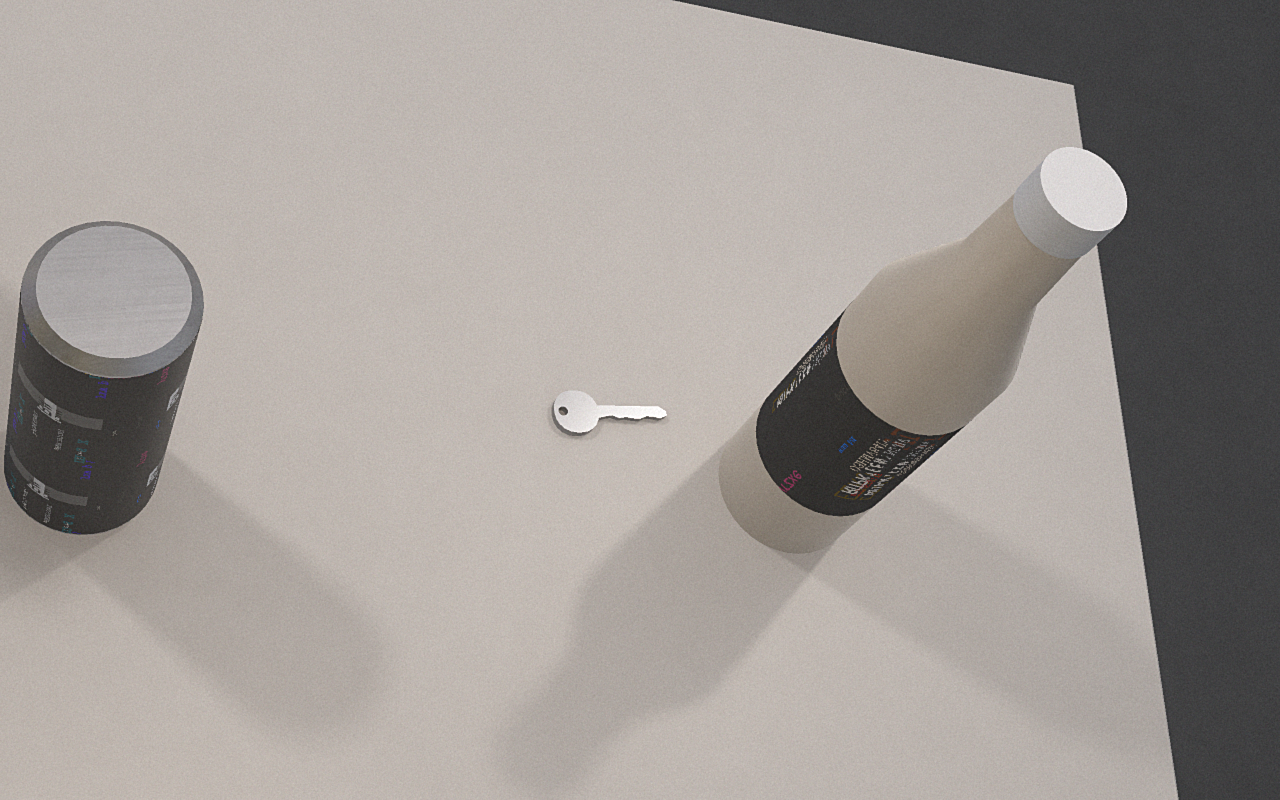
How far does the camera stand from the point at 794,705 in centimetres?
72.1

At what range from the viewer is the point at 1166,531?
1.727 metres

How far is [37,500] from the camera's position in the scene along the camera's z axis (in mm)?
634

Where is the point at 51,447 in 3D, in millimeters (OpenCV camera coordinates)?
(-188, 15, 595)

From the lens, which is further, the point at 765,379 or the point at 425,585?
the point at 765,379

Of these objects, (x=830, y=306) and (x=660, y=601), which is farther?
(x=830, y=306)

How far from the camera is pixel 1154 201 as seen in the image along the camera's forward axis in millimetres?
1909

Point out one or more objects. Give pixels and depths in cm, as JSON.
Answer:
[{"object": "can", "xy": [98, 373], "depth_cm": 54.5}, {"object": "key", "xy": [590, 413], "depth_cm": 74.3}]

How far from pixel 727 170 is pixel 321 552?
0.263 meters

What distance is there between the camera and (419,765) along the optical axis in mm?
661

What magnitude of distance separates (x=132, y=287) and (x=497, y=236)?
9.24 inches

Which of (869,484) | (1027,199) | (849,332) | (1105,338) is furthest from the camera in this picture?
(1105,338)

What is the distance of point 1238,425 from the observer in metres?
1.813

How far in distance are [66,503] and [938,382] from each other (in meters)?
0.297

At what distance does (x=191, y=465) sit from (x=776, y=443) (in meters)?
0.217

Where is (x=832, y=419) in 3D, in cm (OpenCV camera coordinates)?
(6.9, 0.7, 66.8)

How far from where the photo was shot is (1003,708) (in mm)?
751

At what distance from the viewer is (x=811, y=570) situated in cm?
75.0
